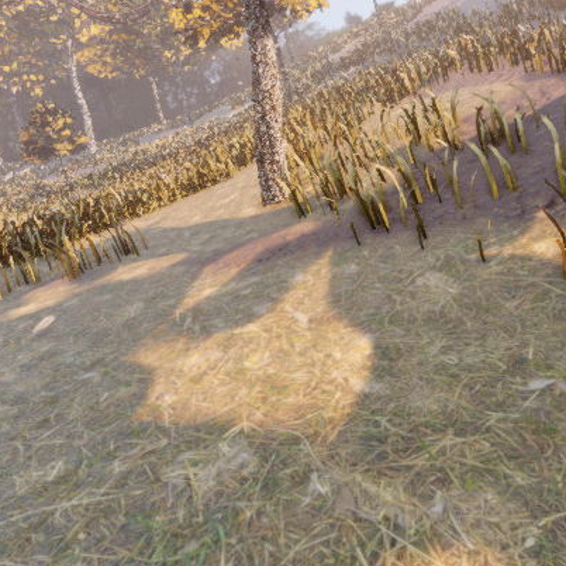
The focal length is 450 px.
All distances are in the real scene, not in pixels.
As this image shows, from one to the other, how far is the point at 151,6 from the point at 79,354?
170ft

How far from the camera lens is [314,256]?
25.3 ft

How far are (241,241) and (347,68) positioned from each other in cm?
3138

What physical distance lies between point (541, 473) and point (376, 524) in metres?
1.13

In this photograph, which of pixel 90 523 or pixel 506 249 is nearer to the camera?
pixel 90 523

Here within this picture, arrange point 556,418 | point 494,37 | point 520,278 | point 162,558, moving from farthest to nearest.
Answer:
point 494,37 > point 520,278 > point 556,418 > point 162,558

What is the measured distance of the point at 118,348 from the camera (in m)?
6.44

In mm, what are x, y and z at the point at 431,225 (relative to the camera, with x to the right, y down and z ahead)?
(2376, -947, 7121)

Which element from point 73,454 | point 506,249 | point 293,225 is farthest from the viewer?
point 293,225

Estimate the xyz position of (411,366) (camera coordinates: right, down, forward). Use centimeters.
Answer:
(124, 77, 448)

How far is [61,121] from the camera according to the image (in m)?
39.4

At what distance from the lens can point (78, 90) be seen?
204 feet

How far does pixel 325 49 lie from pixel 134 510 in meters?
57.6

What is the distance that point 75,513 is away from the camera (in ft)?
12.4

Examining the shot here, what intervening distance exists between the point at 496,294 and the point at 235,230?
270 inches

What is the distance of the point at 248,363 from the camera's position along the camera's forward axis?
5.25 metres

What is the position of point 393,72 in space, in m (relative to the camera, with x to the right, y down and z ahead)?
(4.84, -9.25, 18.62)

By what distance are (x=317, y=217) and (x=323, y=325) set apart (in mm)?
4198

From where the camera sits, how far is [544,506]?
292 centimetres

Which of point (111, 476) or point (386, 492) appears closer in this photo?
point (386, 492)

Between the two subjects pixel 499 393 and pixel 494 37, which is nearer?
pixel 499 393

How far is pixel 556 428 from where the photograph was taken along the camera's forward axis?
341 cm

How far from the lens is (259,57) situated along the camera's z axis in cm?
1023
